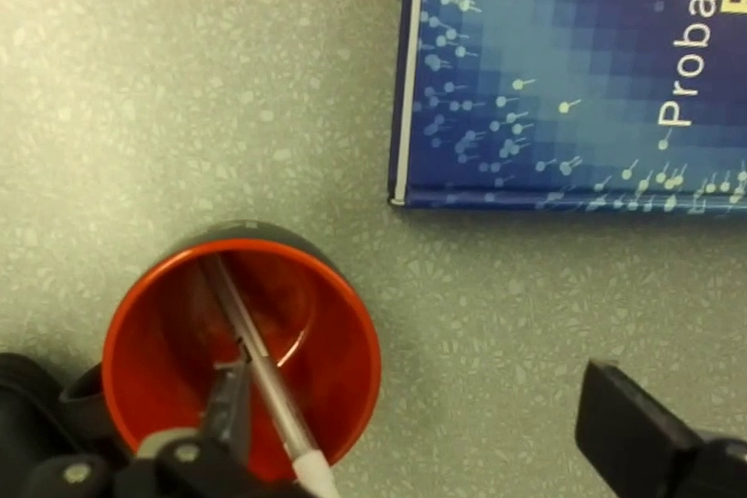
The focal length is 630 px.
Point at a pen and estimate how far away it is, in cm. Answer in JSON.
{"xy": [278, 396], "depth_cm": 22.0}
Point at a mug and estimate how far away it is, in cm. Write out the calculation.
Pixel: (376, 359)
Endpoints: (105, 338), (380, 357)
Apparent size = √((380 − 105)² + (357 − 338)²) = 276 px
Real size ≈ 8.6 cm
Depth = focal length × real size ÷ apparent size = 630 × 8.6 ÷ 276 = 19.6 cm
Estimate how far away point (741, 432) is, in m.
0.311
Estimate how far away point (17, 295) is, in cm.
27.6
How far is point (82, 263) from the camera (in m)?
0.273
